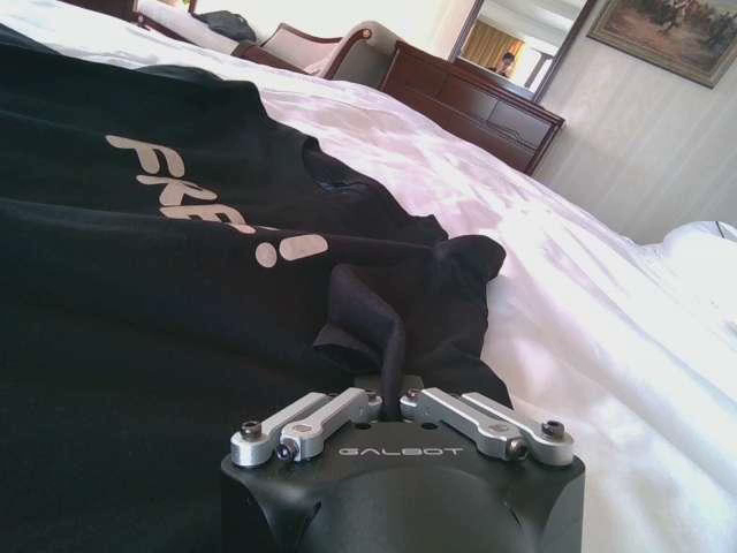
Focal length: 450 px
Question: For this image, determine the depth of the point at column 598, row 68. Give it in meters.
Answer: 2.864 meters

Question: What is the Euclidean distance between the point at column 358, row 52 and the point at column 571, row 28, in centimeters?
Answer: 135.6 centimeters

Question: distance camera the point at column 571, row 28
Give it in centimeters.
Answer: 282.3 centimeters

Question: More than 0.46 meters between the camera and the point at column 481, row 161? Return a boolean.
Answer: True

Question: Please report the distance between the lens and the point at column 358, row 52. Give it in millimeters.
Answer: 2796 millimeters

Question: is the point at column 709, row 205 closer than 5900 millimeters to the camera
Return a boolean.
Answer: True

